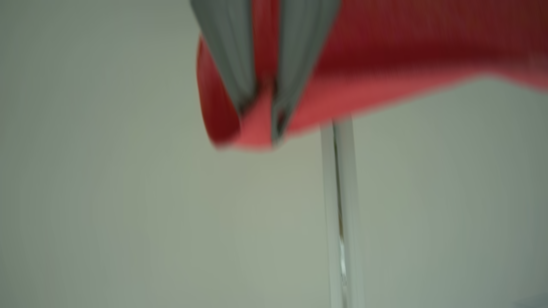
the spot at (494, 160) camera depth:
0.54 meters
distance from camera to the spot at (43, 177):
0.44 meters
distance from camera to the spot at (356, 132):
0.52 meters
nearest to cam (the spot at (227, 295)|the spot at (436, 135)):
The spot at (227, 295)
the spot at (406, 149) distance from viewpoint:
0.53 meters
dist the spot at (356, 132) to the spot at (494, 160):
0.40 meters
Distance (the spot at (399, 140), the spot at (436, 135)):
0.11 meters
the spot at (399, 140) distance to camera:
0.53 meters
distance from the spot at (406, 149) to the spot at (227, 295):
0.55 meters
